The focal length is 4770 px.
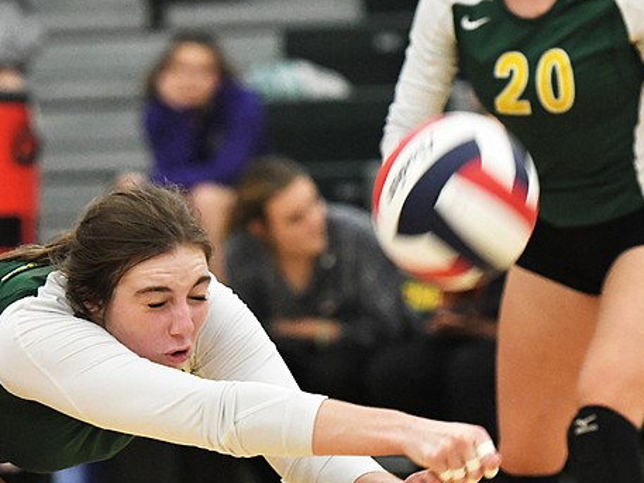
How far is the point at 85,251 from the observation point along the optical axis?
656cm

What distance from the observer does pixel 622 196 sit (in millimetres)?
9098

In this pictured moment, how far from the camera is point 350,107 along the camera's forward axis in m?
20.0

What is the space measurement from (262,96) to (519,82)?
11.4 meters

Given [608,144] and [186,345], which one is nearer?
[186,345]

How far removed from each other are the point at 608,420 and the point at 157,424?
9.06 ft

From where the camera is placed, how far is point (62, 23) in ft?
76.5

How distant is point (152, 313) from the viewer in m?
6.51

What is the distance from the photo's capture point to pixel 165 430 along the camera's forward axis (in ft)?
20.1

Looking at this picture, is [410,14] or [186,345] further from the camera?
[410,14]

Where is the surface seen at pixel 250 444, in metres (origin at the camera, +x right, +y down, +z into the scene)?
(-0.09, 0.26, 6.06)

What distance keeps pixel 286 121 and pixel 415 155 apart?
1284 centimetres

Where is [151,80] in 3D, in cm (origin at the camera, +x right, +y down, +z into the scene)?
(-62, -58, 1734)

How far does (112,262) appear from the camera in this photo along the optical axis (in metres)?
6.51

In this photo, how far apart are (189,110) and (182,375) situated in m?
11.1

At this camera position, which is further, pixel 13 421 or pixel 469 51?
pixel 469 51

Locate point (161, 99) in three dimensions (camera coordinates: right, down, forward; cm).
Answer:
(-58, -52, 1734)

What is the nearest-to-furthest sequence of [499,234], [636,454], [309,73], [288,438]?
1. [288,438]
2. [499,234]
3. [636,454]
4. [309,73]

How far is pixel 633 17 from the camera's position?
895cm

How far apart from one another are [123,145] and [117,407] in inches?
624

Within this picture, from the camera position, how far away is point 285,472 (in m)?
6.91

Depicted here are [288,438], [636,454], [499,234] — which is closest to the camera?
[288,438]

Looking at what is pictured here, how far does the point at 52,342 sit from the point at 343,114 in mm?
13698
